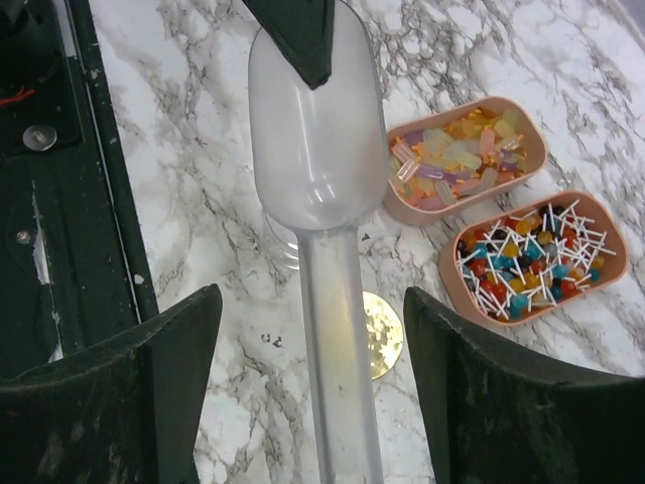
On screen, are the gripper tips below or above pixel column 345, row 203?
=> below
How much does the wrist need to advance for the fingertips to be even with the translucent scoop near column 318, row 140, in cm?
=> around 6.2 cm
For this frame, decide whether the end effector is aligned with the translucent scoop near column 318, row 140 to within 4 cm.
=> yep
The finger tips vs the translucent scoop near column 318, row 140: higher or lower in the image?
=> lower
